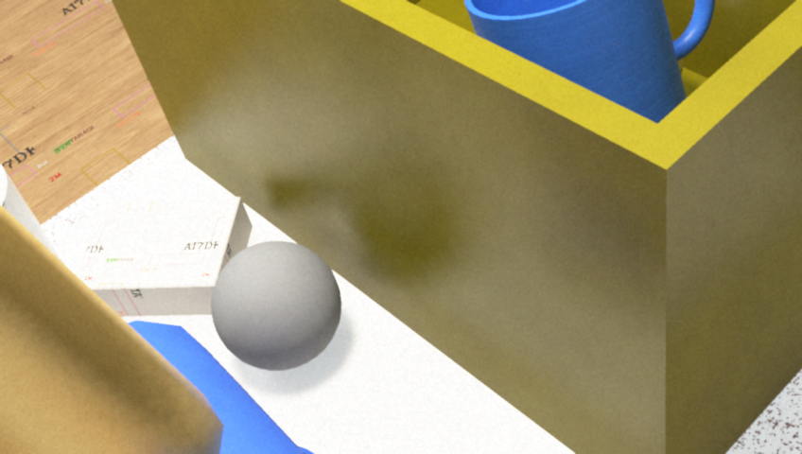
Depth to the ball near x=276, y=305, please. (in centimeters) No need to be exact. 51 centimetres
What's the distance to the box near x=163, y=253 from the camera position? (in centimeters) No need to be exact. 59 centimetres
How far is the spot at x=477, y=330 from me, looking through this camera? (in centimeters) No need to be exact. 49 centimetres
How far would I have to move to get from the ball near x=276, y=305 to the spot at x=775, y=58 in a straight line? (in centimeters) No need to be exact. 27 centimetres
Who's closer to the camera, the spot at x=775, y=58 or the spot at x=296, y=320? The spot at x=775, y=58
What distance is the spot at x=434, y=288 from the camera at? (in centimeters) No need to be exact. 50 centimetres
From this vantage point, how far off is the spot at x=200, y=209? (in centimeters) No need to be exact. 61 centimetres
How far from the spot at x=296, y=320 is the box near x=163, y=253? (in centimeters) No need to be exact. 12 centimetres
